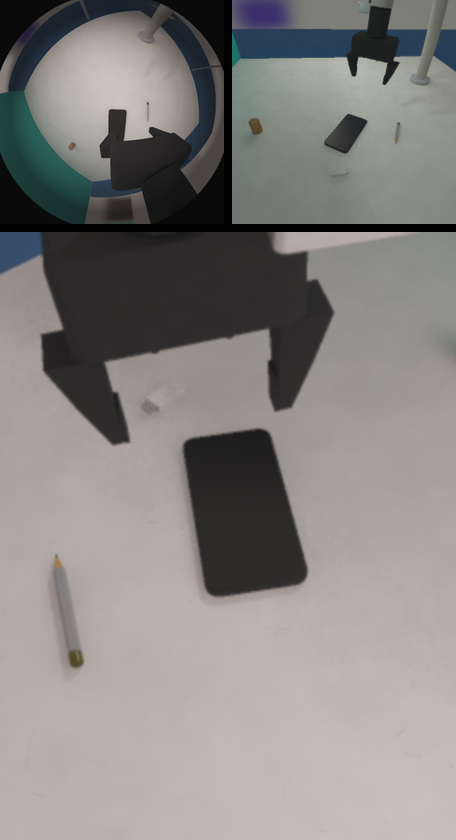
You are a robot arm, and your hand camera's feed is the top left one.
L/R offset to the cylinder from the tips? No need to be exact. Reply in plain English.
Seen from the wrist camera, the cylinder is offset from the fingertips by 26 cm left.
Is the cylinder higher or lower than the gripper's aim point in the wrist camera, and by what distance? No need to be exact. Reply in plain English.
Seen from the wrist camera, the cylinder sits off the gripper axis vertically, at 18 cm down.
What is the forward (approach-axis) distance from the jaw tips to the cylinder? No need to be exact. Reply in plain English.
Along the gripper's pointing direction, the cylinder lies ahead of the fingertips by 14 cm.
